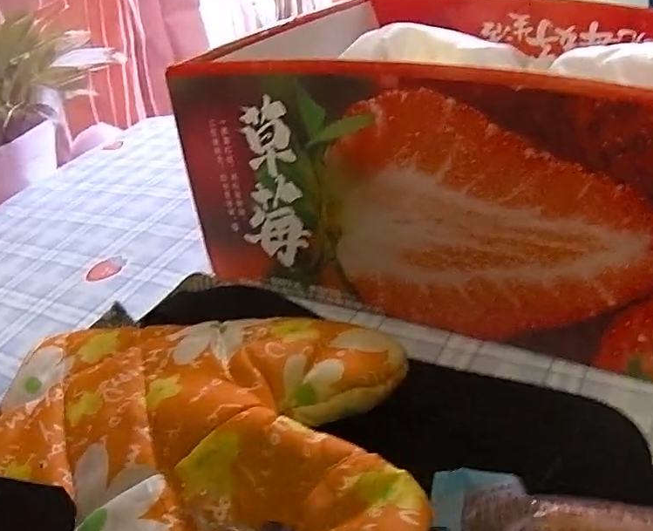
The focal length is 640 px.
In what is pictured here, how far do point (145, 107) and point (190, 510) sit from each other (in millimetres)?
648

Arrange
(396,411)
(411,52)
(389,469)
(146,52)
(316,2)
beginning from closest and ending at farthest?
(389,469) → (396,411) → (411,52) → (146,52) → (316,2)

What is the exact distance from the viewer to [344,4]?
0.44 meters

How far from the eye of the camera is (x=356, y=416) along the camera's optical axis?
22.0 centimetres

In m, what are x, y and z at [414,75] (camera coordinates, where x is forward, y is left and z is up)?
(0.243, -0.033, 0.074)

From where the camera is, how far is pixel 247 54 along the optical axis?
14.08 inches

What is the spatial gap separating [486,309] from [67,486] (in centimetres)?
18.7

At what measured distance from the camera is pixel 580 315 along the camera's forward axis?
0.843 feet

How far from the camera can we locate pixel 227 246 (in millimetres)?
351

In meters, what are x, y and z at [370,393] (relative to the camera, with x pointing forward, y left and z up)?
(0.195, -0.013, -0.039)

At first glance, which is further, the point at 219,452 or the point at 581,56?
the point at 581,56

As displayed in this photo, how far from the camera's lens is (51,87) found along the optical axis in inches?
24.06

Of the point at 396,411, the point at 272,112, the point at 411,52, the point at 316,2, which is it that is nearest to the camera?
the point at 396,411

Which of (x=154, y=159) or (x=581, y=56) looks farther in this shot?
(x=154, y=159)

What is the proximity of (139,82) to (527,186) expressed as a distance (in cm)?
58.5

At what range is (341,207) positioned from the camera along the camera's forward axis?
0.972 ft

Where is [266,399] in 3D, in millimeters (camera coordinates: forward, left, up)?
(190, 18, -39)

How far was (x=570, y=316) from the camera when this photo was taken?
0.852 ft

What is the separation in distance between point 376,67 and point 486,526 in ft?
0.58

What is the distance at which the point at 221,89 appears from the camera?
297 millimetres

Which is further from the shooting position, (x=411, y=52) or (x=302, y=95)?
(x=411, y=52)

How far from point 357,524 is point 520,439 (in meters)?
0.09
